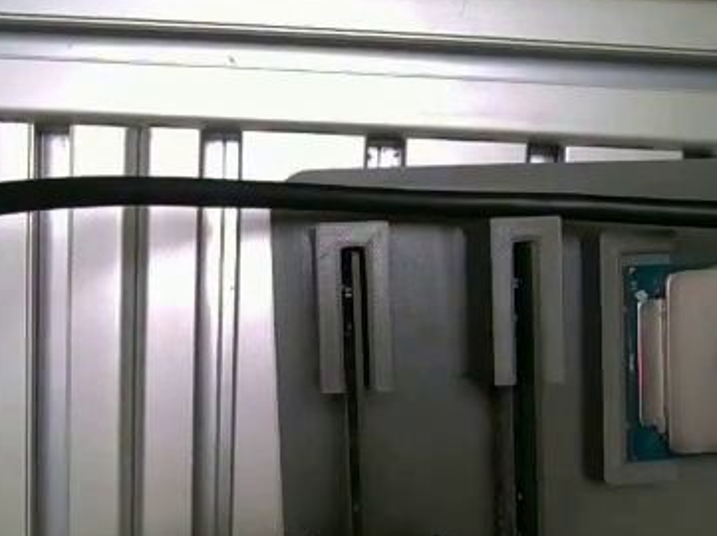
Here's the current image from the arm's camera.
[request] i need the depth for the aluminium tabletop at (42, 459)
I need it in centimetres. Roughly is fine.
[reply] Roughly 18 cm
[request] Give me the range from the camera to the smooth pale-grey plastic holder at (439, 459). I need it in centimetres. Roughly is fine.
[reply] Roughly 18 cm
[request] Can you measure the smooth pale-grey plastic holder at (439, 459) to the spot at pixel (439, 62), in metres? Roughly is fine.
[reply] Roughly 0.10 m
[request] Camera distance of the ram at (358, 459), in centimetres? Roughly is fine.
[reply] Roughly 18 cm
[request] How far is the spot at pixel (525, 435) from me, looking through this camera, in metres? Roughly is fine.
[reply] Roughly 0.17 m
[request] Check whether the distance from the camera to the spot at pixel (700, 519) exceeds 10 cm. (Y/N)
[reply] Y
